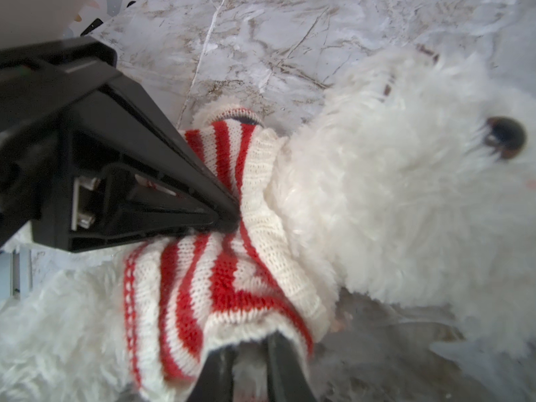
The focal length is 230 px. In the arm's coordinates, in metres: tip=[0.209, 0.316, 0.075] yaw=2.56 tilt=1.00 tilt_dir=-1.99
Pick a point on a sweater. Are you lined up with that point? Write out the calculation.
Sweater: pixel (212, 278)
Going straight down, the gripper lands at: (248, 327)
Offset right in the picture ≈ -0.010 m
Offset up in the picture ≈ 0.016 m
Picture right, in the arm's axes = (cos(yaw), sin(yaw)) = (cos(2.56), sin(2.56)) = (-0.836, 0.549)
Picture up, in the arm's axes = (-sin(yaw), cos(yaw)) = (-0.549, -0.836)
Move = offset right × picture right + offset up × picture up = -0.010 × (-0.836, 0.549) + 0.016 × (-0.549, -0.836) = (0.000, -0.019) m
New position = tip + move = (0.209, 0.316) + (0.000, -0.019) = (0.209, 0.297) m
Length of the move = √(0.000² + (-0.019)²) = 0.019 m
Lined up (within 0.02 m)? 0.019 < 0.02, so yes
